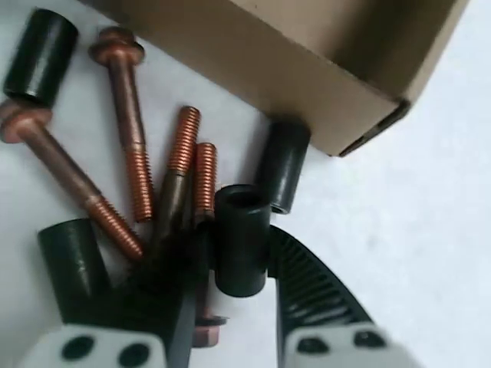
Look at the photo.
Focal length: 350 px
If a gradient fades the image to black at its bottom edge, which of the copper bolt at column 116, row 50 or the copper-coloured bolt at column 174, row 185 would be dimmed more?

the copper-coloured bolt

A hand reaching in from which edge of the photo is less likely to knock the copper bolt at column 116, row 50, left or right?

right

